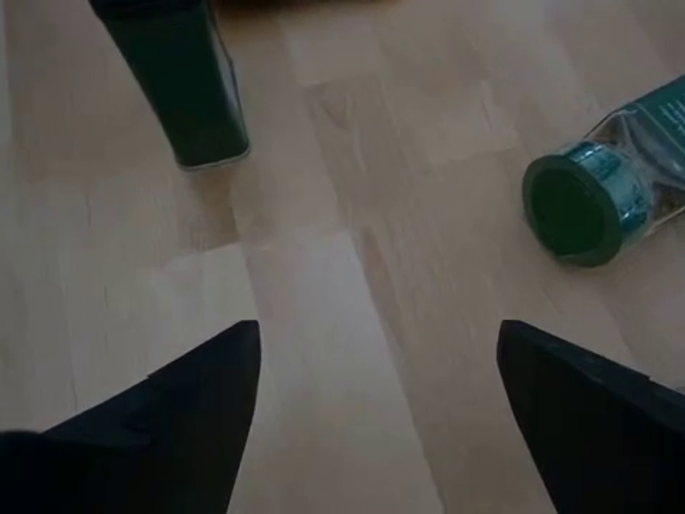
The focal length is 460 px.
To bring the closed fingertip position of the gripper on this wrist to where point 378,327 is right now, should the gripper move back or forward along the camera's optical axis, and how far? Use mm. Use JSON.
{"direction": "forward", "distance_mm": 66}

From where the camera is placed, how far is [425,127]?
20.9cm

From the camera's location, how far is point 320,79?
0.714 ft

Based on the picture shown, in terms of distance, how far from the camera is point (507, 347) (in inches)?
4.01

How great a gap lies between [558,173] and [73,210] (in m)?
0.190

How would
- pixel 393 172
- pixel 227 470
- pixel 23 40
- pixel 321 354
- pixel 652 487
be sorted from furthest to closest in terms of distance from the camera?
pixel 23 40 → pixel 393 172 → pixel 321 354 → pixel 227 470 → pixel 652 487

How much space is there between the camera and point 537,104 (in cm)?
21.6

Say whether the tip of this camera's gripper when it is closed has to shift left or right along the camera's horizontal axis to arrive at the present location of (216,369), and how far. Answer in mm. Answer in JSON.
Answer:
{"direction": "left", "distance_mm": 30}

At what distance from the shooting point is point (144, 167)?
0.647ft

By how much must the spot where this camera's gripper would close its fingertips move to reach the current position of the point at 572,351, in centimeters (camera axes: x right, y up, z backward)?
(3.4, 0.2, 2.3)

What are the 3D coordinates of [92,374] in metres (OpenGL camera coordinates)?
(-0.091, -0.043, -0.165)

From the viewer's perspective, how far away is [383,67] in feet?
0.726

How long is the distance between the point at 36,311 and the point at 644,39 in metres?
0.304

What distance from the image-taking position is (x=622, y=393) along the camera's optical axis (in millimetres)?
69

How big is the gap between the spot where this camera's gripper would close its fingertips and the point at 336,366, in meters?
0.065

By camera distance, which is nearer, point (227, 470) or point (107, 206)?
point (227, 470)

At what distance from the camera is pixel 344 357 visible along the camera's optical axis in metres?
0.171

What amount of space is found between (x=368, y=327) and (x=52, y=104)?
0.175 m

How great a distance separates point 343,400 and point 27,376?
0.376ft

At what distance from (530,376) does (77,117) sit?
0.696 feet

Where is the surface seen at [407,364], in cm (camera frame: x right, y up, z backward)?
(2.4, -4.0, -17.1)

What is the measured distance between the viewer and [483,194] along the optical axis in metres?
0.198

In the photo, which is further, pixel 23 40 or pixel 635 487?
pixel 23 40

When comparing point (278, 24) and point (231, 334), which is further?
point (278, 24)

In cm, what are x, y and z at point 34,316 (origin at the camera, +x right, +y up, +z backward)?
(-11.7, -2.3, -17.2)

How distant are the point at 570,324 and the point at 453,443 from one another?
0.065m

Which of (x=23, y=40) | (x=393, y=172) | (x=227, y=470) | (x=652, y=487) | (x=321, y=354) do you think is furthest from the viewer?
(x=23, y=40)
